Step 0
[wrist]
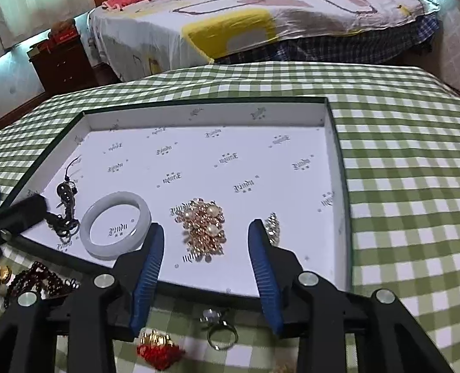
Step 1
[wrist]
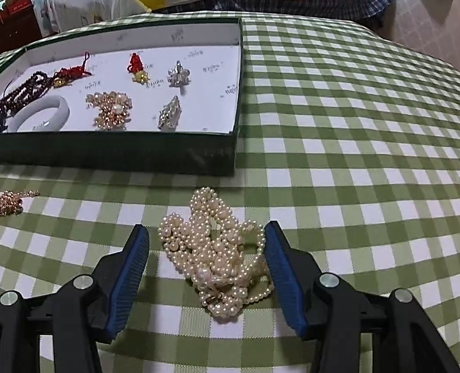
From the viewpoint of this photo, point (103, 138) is 140 mm away.
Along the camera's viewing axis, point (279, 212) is 148 mm out.
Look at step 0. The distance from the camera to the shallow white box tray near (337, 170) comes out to 205 mm.
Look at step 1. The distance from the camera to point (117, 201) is 151 mm.
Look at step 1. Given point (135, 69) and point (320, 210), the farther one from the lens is point (135, 69).
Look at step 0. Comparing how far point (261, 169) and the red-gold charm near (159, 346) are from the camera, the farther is point (261, 169).
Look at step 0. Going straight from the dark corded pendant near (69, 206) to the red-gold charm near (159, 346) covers 172 mm.
